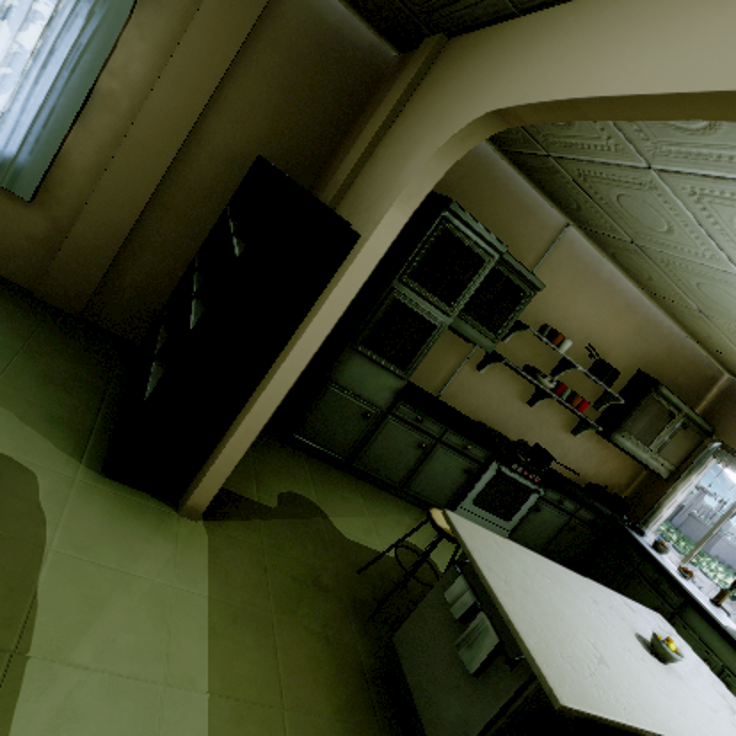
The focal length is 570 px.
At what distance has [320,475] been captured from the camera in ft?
14.5

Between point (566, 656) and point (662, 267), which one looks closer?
point (566, 656)

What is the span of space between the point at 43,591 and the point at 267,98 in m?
3.31

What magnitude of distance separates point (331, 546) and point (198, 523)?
941 millimetres

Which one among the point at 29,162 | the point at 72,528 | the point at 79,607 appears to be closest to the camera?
the point at 79,607

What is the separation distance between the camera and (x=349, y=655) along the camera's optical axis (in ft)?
9.09

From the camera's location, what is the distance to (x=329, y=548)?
11.6 feet

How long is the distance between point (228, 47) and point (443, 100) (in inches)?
73.0

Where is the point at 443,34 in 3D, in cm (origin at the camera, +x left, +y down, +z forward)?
(-43, -181, 316)

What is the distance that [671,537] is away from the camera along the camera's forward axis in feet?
74.7

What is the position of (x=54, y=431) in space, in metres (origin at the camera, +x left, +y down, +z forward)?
(1.55, 0.32, 2.95)

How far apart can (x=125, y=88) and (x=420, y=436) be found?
10.6 ft

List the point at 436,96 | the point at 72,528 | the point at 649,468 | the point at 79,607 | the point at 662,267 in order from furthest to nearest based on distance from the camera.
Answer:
1. the point at 649,468
2. the point at 662,267
3. the point at 436,96
4. the point at 72,528
5. the point at 79,607

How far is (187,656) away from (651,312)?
16.8 feet

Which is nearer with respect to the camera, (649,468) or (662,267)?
(662,267)

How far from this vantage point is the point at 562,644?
2.34 m

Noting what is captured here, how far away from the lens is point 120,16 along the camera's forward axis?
3654 millimetres

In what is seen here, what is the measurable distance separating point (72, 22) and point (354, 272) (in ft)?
8.25

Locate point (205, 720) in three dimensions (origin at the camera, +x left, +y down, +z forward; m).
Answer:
(0.57, 1.25, 2.01)

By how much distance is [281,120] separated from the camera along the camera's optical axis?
4.11 metres

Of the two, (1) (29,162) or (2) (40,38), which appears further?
(1) (29,162)

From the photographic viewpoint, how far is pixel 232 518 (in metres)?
3.20

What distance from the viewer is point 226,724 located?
6.71ft
